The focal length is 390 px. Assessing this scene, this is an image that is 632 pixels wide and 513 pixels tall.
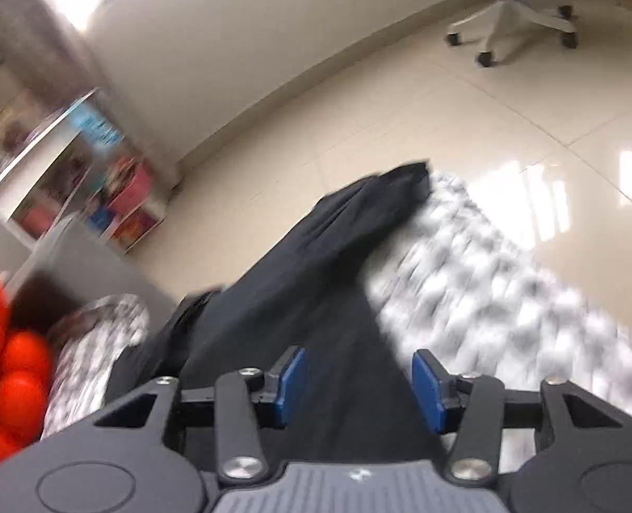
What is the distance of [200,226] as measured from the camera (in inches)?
65.22

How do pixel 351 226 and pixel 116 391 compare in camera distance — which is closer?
pixel 351 226

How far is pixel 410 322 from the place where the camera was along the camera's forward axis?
0.26 meters

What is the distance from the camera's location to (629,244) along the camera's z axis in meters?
0.58

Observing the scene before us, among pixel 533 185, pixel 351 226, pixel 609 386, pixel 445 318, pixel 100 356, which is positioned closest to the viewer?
pixel 609 386

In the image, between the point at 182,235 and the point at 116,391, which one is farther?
the point at 182,235

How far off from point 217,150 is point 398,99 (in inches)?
45.75

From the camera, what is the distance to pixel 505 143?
3.116ft

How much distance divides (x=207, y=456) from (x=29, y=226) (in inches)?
66.69

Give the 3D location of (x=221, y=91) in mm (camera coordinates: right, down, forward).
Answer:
(-528, -896, 1955)

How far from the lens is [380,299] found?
0.943 feet

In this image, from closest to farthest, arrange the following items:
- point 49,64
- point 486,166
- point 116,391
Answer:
point 116,391
point 486,166
point 49,64

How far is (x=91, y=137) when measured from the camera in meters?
1.53

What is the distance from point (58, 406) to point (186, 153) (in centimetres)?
187.3

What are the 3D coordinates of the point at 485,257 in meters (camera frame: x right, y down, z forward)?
(0.125, 0.001, 0.269)

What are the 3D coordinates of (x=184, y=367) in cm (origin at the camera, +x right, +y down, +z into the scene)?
(-12.9, 10.6, 35.3)

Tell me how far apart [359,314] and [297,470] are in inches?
8.99

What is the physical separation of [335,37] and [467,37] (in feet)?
2.35

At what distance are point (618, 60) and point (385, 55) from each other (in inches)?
46.01

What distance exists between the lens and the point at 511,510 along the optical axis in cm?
4.6

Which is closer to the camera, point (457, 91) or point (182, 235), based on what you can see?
point (457, 91)

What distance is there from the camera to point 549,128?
883 millimetres

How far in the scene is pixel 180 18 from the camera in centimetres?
165.6
